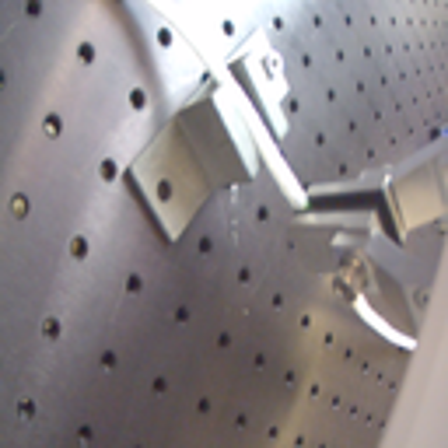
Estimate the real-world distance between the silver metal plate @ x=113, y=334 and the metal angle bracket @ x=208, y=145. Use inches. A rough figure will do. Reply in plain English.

Close to 3 inches.

